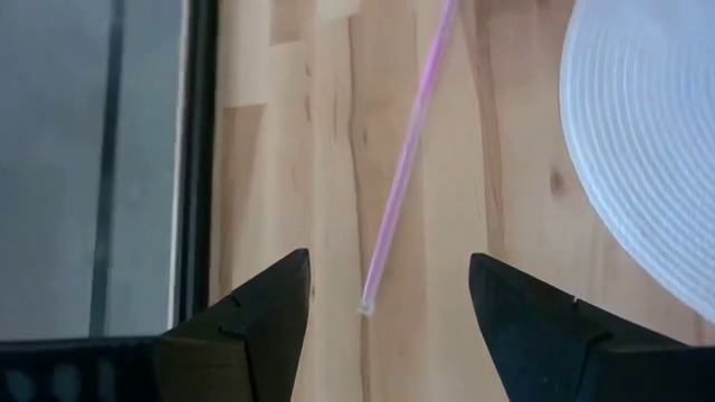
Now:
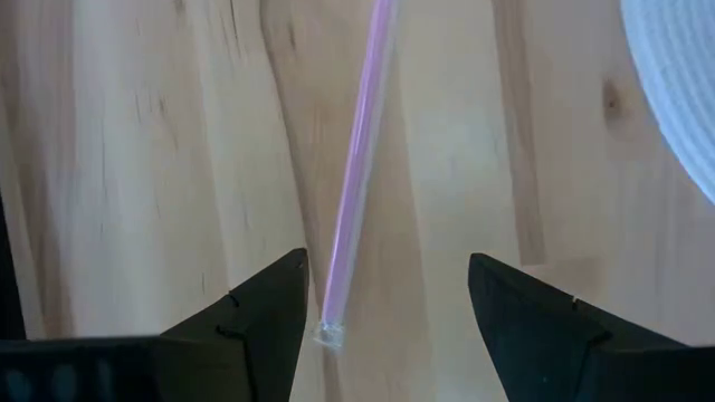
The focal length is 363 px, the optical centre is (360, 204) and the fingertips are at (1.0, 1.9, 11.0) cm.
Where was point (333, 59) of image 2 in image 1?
[386, 149]
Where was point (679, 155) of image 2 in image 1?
[604, 219]
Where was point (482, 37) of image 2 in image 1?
[473, 140]
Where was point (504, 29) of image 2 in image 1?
[487, 135]
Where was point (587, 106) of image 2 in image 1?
[539, 183]
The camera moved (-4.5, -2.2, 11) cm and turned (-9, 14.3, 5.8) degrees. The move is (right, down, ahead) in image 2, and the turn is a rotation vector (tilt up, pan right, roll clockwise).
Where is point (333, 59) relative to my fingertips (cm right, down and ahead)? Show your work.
Same point in image 1: (386, 149)
Lens distortion: small
Corrected for the turn = (386, 149) rotated by (9, -14.3, -5.8) degrees = (285, 89)
Parallax in x = 285 - 333 = -48 px
Pixels from centre = 285 - 360 = -75 px
Depth = (focal length · move right - pixels from centre · move ahead) / parallax = (363 · (-4.5) - (-75) · 11) / (-48) = (-1633.5 - (-825)) / (-48) = -808.5 / (-48) = 16.8 cm
Right of the camera = (x - centre x) · depth / focal length = (333 - 360) · 16.8 / 363 = -1.2 cm
Down from the camera = (y - centre y) · depth / focal length = (59 - 204) · 16.8 / 363 = -6.7 cm
Offset = (right, down, depth) - fingertips = (-1.2, -6.7, 16.8) - (1.0, 1.9, 11.0) = (-2.2, -8.6, 5.8) cm
Between the fingers? no
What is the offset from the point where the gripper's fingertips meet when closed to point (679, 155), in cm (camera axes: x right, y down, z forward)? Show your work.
Same point in image 1: (604, 219)
Lens distortion: small
Corrected for the turn = (604, 219) rotated by (9, -14.3, -5.8) degrees = (489, 145)
Parallax in x = 489 - 679 = -190 px
Pixels from centre = 489 - 360 = 129 px
Depth = (focal length · move right - pixels from centre · move ahead) / parallax = (363 · (-4.5) - 129 · 11) / (-190) = (-1633.5 - 1419) / (-190) = -3052.5 / (-190) = 16.1 cm
Right of the camera ≈ 14.4 cm
Down from the camera ≈ -2.2 cm
Offset = (right, down, depth) - fingertips = (14.4, -2.2, 16.1) - (1.0, 1.9, 11.0) = (13.4, -4.1, 5.1) cm
Between the fingers? no
